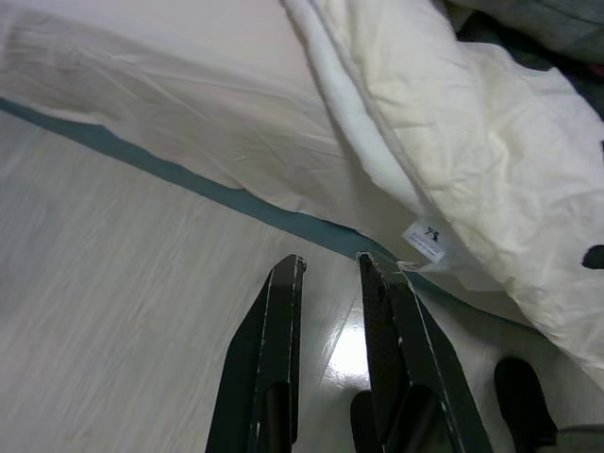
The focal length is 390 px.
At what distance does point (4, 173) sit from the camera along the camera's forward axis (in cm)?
89.7

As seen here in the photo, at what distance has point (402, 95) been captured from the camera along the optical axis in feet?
0.834

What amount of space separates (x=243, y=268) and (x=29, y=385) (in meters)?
0.465

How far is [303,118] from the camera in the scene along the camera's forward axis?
317mm

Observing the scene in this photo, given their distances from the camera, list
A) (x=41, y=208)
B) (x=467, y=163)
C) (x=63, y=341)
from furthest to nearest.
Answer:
(x=41, y=208) → (x=63, y=341) → (x=467, y=163)

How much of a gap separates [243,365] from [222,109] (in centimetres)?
32.3

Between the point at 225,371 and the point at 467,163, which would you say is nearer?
the point at 225,371

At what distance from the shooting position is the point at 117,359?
71.9 cm

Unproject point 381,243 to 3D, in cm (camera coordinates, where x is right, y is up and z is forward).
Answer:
(8.4, -2.0, 42.4)

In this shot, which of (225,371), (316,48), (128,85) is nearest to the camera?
(225,371)

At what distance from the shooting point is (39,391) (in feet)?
2.370

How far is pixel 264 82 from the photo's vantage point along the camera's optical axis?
320 millimetres

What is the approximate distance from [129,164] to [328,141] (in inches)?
26.45

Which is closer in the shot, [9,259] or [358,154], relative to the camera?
[358,154]

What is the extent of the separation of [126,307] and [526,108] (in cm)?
74.2

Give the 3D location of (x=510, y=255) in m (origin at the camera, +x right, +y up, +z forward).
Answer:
(0.134, -0.020, 0.251)

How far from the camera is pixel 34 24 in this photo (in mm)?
404

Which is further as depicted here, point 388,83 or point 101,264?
point 101,264

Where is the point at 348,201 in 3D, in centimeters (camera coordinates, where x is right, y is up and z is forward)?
(4.3, 2.3, 38.3)

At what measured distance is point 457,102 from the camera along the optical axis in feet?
0.813

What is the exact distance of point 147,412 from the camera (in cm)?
68.8

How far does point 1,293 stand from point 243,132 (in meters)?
0.754

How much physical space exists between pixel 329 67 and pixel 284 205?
0.837 feet
